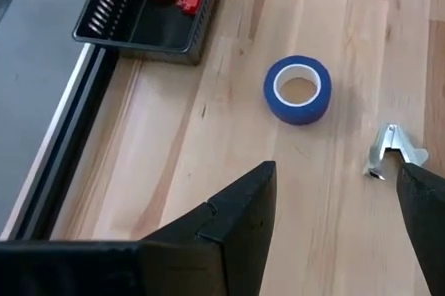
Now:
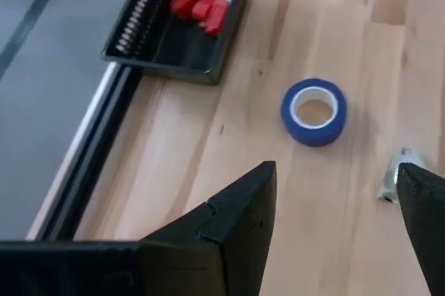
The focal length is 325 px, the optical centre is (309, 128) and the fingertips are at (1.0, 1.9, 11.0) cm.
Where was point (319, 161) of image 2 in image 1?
[303, 139]
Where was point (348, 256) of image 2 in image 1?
[335, 235]
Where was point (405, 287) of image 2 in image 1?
[392, 262]
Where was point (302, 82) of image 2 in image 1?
[284, 60]
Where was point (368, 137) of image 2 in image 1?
[353, 113]
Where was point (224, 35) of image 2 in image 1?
[202, 13]
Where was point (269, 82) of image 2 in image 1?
[251, 60]
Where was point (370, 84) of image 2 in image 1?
[354, 59]
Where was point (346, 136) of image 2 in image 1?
[330, 113]
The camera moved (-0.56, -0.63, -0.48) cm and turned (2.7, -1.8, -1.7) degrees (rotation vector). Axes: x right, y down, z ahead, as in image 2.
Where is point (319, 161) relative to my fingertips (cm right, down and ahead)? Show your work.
In image 1: (303, 139)
Lens distortion: small
Without the rotation = (303, 139) rotated by (-2.7, 1.8, 1.7) degrees = (313, 154)
Parallax in y = 154 - 161 = -7 px, too small to triangulate
Depth by eye ≈ 31.1 cm
Right of the camera = (x - centre x) · depth / focal length = (319 - 309) · 31.1 / 325 = 1.0 cm
Down from the camera = (y - centre y) · depth / focal length = (161 - 128) · 31.1 / 325 = 3.2 cm
From the fingertips = (right, down, depth) - fingertips = (1.0, 3.2, 31.1) - (1.0, 1.9, 11.0) = (0.0, 1.3, 20.1) cm
Between the fingers? no
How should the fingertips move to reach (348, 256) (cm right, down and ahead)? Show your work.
In image 1: (335, 235)
Lens distortion: small
Without the rotation = (335, 235) rotated by (-2.7, 1.8, 1.7) degrees = (342, 253)
Parallax in x = 342 - 348 = -6 px, too small to triangulate
Depth by eye ≈ 27.8 cm
Right of the camera = (x - centre x) · depth / focal length = (348 - 309) · 27.8 / 325 = 3.3 cm
Down from the camera = (y - centre y) · depth / focal length = (256 - 128) · 27.8 / 325 = 10.9 cm
From the fingertips = (right, down, depth) - fingertips = (3.3, 10.9, 27.8) - (1.0, 1.9, 11.0) = (2.3, 9.0, 16.8) cm
Between the fingers? no
